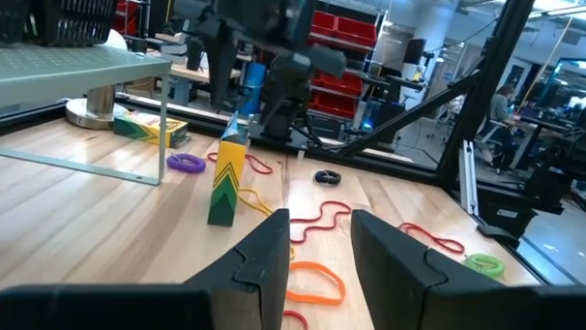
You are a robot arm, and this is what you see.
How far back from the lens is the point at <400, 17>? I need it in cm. That's 417.3 centimeters.
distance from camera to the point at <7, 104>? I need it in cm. Somewhere near 14.5 centimeters.
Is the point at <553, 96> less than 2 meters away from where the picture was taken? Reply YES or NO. NO.
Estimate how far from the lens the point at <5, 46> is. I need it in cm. The depth is 21.4 centimeters.
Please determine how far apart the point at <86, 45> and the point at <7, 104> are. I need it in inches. Somewhere around 7.5 inches.
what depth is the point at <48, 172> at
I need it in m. Depth: 0.360 meters.
